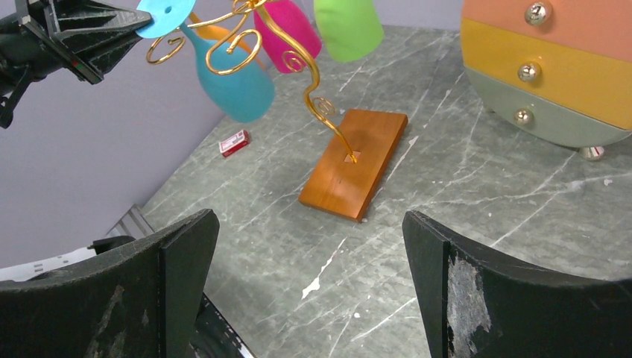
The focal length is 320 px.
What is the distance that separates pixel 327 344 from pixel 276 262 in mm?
156

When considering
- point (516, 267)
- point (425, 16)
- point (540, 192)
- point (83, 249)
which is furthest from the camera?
point (425, 16)

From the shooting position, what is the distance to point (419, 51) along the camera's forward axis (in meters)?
0.674

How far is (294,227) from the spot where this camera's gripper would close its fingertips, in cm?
41.5

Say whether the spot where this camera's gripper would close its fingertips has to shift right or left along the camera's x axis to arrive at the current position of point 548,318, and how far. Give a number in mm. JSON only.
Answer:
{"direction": "right", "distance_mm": 45}

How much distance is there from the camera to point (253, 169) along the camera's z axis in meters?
0.682

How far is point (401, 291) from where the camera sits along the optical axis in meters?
0.429

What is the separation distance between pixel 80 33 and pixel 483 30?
17.27 inches

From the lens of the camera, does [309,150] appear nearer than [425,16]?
Yes

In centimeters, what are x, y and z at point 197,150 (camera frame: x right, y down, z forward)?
(-31.0, -6.8, 80.8)

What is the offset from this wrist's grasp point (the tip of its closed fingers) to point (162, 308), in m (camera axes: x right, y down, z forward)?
(-0.043, 0.021, -0.051)

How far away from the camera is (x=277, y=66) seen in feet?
1.618

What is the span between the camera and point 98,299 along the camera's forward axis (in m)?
0.071

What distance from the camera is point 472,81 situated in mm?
480

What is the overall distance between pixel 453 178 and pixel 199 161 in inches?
22.64

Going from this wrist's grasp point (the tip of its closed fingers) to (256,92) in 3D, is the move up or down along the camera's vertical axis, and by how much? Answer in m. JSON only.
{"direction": "up", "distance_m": 0.127}

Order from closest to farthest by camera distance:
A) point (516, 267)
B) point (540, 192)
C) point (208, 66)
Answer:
1. point (516, 267)
2. point (208, 66)
3. point (540, 192)

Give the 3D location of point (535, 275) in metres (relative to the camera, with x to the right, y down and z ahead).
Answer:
(0.047, 0.022, 0.071)

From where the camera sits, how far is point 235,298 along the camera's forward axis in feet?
1.732

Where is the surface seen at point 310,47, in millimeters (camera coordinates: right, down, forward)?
(-17, -193, 479)

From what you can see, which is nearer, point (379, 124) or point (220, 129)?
point (379, 124)

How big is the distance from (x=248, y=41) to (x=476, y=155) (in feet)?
1.241

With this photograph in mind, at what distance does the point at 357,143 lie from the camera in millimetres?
577

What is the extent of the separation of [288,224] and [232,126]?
358 mm

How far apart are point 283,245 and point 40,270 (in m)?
0.335

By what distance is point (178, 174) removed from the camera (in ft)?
2.574
